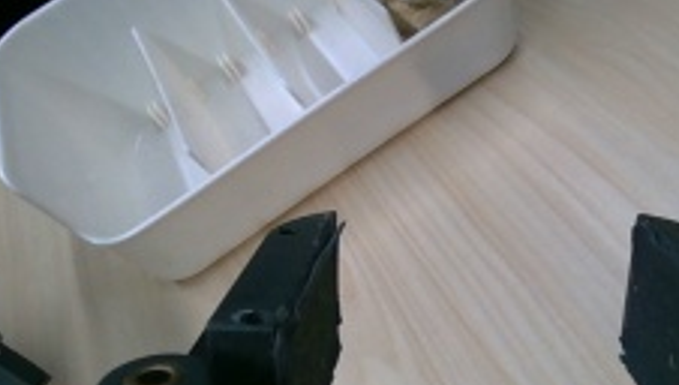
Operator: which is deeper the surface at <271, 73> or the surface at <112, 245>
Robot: surface at <271, 73>
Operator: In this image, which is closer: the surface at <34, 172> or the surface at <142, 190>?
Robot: surface at <34, 172>
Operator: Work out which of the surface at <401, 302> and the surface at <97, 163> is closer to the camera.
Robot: surface at <401, 302>
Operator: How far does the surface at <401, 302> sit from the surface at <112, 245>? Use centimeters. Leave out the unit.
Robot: 12.6
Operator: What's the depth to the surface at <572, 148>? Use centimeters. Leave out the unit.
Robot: 27.3
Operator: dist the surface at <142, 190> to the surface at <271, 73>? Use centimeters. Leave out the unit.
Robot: 10.0
